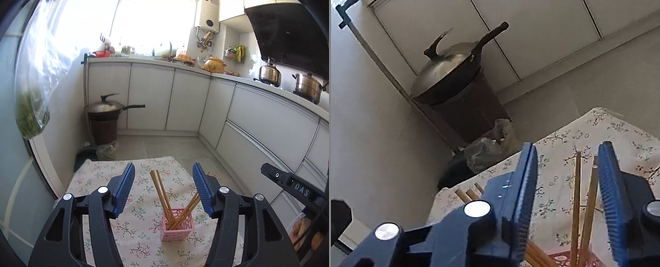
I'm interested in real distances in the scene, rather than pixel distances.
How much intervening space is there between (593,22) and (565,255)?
1.08 metres

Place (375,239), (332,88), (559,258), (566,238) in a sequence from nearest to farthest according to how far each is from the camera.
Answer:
1. (375,239)
2. (559,258)
3. (566,238)
4. (332,88)

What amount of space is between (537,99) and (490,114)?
0.27m

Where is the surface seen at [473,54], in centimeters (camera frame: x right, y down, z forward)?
(-7.9, -25.9, 98.6)

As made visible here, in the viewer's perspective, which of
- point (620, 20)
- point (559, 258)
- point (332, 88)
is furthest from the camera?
point (620, 20)

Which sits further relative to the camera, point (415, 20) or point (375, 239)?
point (415, 20)

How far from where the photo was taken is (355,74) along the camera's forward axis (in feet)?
3.14

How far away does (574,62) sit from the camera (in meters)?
1.29

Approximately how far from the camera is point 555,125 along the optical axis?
3.678ft

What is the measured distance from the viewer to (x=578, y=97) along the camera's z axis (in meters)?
1.16

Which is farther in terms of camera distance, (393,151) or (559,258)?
(393,151)

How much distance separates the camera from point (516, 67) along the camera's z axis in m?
1.30

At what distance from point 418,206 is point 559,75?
32.67 inches

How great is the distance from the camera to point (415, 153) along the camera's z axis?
110.6 cm

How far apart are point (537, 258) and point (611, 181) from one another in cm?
27.1

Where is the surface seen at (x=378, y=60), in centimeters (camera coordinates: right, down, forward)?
(-38.8, -21.4, 90.6)

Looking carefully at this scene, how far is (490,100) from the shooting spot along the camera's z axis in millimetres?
1151

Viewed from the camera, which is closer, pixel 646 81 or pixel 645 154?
pixel 645 154

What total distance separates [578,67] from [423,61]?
701 mm

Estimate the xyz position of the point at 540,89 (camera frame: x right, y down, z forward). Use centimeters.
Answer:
(21.0, -20.5, 137.0)

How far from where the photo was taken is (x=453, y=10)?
114.9cm

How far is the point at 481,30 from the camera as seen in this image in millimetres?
1197
